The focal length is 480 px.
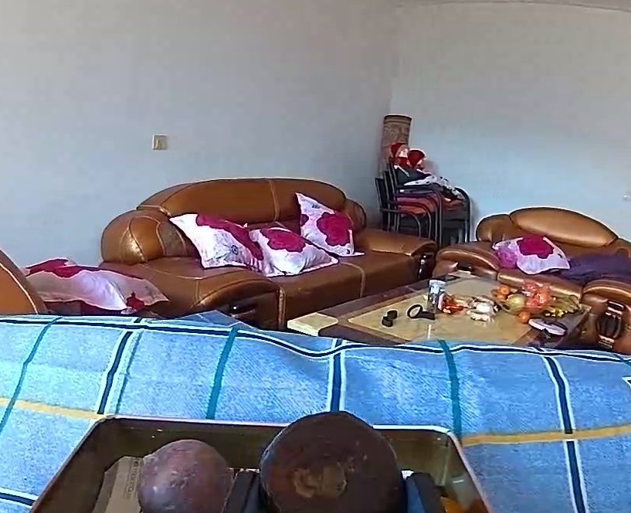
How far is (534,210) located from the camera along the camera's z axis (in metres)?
3.573

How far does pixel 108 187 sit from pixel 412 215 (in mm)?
2392

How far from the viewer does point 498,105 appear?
12.979ft

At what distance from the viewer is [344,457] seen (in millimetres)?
107

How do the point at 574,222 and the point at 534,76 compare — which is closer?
the point at 574,222

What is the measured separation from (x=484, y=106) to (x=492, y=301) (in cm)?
280.6

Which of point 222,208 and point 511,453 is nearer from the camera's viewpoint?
point 511,453

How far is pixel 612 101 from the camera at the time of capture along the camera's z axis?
11.065ft

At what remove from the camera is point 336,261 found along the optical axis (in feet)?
9.190

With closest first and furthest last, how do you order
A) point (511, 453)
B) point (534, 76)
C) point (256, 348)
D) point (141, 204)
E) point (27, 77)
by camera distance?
point (511, 453) → point (256, 348) → point (27, 77) → point (141, 204) → point (534, 76)

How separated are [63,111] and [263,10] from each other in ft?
5.500

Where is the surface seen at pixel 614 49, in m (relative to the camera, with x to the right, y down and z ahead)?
(2.522, -1.988, 3.292)

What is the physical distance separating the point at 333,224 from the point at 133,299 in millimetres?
1895

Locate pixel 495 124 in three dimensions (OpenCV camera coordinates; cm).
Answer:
(158.6, -126.2, 398.8)

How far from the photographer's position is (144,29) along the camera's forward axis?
2.470m

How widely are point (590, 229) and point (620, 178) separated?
65.5 centimetres

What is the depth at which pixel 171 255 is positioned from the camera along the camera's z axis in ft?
7.639

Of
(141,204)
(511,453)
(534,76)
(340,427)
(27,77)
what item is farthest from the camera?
(534,76)

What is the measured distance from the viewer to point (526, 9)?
145.76 inches

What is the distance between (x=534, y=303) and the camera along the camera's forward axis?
5.776ft

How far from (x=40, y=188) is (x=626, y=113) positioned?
425.5cm

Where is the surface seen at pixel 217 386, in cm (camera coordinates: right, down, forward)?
(-6.5, 8.3, 29.7)

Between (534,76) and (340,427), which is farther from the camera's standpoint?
(534,76)
